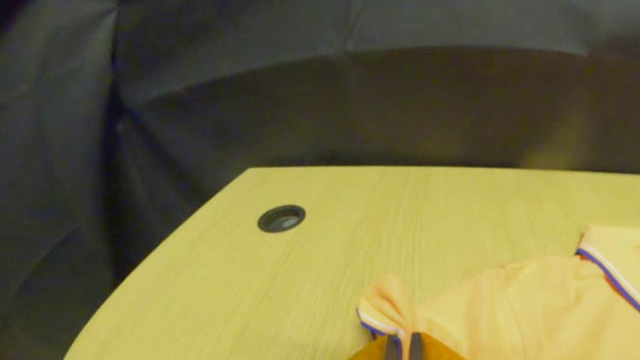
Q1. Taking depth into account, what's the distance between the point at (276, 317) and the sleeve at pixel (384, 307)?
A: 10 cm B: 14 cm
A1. A

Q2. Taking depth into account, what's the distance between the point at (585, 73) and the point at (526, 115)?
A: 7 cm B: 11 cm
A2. B

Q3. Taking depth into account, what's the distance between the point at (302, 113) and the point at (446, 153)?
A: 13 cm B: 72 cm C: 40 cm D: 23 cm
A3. D

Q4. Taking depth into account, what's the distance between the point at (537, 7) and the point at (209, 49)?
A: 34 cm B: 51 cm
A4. B

